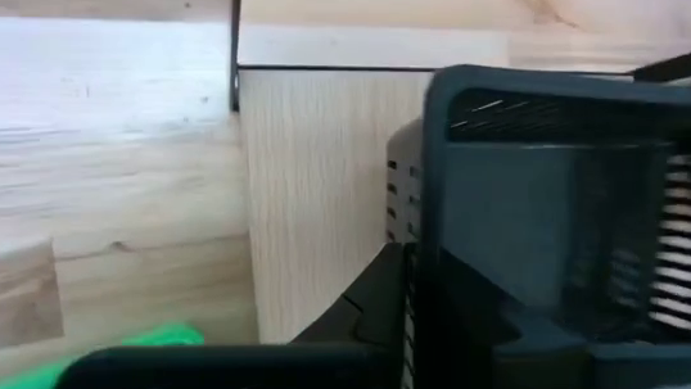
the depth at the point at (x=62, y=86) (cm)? Estimated at 17.8 centimetres.
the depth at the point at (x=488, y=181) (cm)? Estimated at 16.7 centimetres.
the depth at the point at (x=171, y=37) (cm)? Estimated at 19.0 centimetres.
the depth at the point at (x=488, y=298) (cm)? Estimated at 7.1 centimetres.
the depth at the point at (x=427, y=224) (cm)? Estimated at 8.7 centimetres.
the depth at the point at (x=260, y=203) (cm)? Estimated at 16.7 centimetres.
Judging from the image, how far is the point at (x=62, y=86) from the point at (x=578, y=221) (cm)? Just about 22.8 centimetres.
